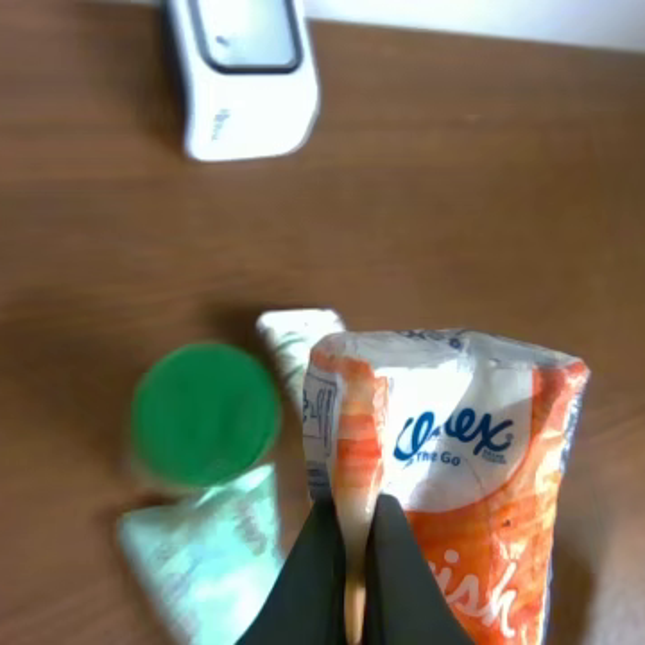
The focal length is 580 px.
Quick one: is the green round lid under 30 mm wide?
nope
